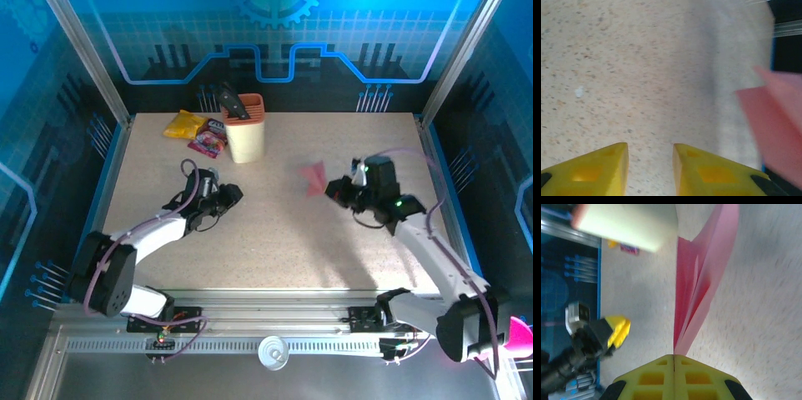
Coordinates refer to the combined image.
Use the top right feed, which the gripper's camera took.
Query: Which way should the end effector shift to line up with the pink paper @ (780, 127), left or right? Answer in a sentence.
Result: I'd say right.
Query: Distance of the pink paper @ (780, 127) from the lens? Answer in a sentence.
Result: The depth is 24.7 centimetres.
